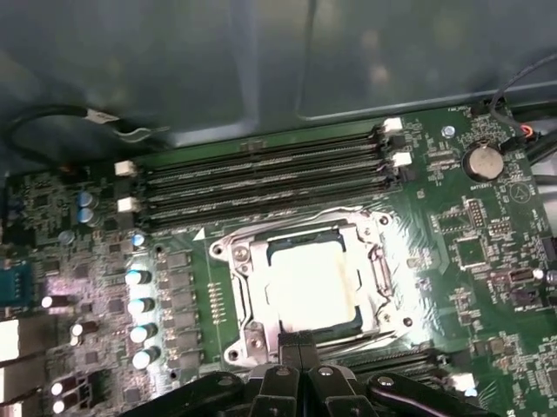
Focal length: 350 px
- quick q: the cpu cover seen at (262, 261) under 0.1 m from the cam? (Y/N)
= N
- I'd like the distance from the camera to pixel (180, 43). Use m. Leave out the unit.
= 0.125
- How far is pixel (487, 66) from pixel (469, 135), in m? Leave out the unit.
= 0.043
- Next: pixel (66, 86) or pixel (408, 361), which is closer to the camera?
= pixel (66, 86)
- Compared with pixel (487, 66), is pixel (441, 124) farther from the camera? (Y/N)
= Y
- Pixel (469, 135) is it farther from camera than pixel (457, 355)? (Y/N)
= Y
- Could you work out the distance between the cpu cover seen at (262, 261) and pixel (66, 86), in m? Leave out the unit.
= 0.118
